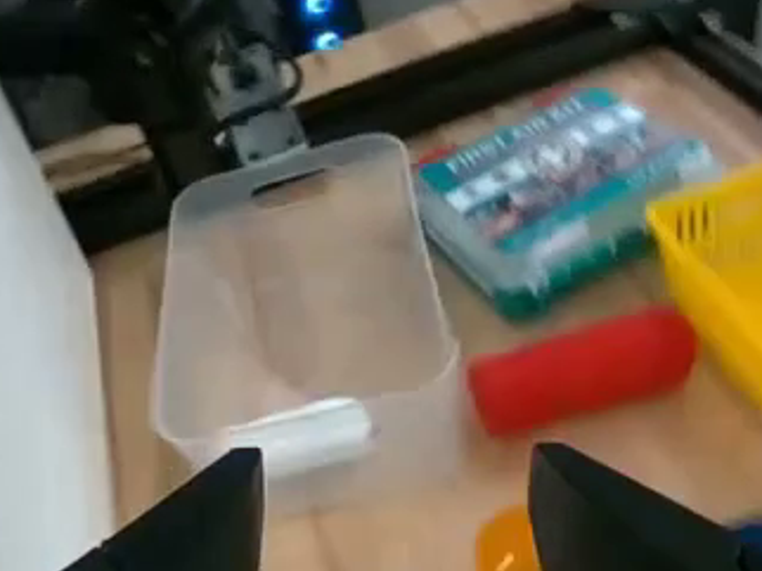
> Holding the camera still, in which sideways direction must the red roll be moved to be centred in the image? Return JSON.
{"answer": "left"}
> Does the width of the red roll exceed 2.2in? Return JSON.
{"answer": false}
